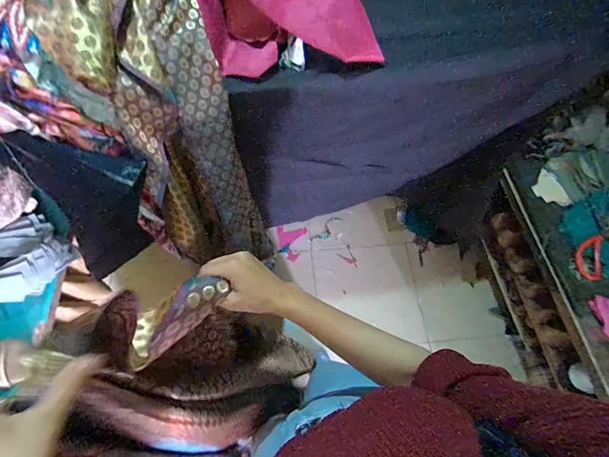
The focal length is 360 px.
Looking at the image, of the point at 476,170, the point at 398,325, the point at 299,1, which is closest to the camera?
the point at 299,1

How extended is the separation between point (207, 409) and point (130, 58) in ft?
1.83

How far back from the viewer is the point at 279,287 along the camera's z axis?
0.45 m

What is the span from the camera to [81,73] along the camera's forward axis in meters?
0.51

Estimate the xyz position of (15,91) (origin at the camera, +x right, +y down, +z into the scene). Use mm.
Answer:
(-415, -196, 499)

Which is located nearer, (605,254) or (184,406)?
(184,406)

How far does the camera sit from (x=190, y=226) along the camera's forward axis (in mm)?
798

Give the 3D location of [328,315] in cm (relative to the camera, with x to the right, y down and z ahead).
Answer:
(2.9, 10.8, 44.3)

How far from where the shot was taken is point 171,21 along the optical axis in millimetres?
587

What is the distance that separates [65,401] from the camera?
0.849ft

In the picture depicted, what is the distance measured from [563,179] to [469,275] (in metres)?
0.57

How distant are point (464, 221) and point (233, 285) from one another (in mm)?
1066

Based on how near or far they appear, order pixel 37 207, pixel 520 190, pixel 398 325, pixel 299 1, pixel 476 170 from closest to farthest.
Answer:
1. pixel 299 1
2. pixel 37 207
3. pixel 520 190
4. pixel 476 170
5. pixel 398 325

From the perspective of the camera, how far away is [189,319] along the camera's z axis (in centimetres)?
39.9

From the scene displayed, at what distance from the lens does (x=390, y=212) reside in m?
1.49

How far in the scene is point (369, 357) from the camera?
0.43 m

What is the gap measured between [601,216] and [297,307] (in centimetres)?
80.2

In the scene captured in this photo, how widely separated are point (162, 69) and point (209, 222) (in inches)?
14.19

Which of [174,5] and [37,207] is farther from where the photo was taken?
[37,207]

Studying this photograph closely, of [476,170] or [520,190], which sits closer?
[520,190]

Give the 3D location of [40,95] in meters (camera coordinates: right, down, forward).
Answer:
(-0.389, -0.195, 0.512)

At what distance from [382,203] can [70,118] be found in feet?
3.87

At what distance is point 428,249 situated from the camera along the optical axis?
1424mm
